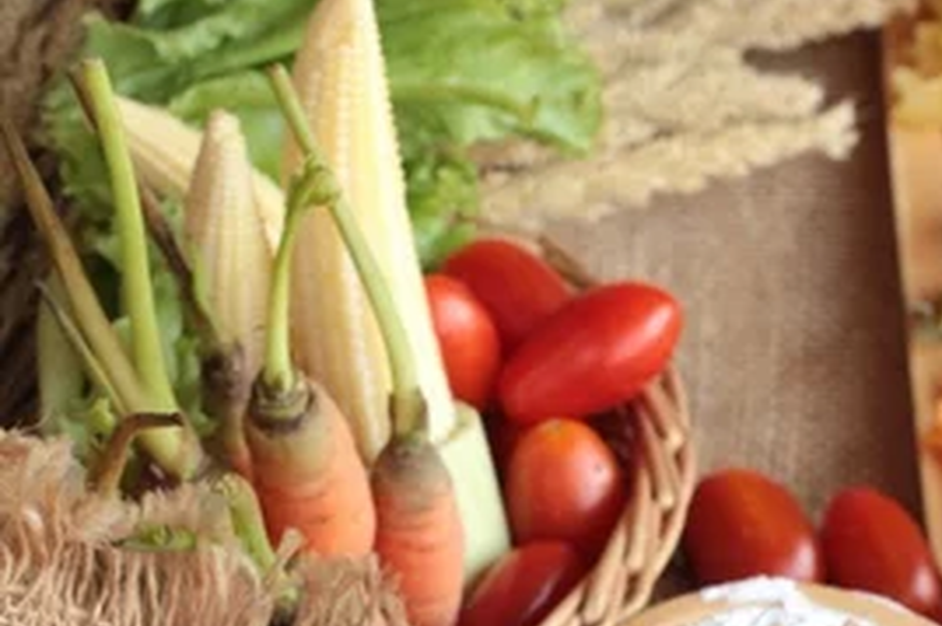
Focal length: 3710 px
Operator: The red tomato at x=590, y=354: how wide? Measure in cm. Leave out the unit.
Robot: 1.9
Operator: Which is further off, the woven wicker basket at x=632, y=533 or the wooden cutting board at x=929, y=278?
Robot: wooden cutting board
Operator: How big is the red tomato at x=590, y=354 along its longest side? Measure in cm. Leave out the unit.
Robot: 3.6
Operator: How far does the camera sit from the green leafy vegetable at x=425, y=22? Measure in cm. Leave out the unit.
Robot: 67.9
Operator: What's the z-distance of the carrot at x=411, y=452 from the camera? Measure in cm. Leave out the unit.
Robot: 61.8
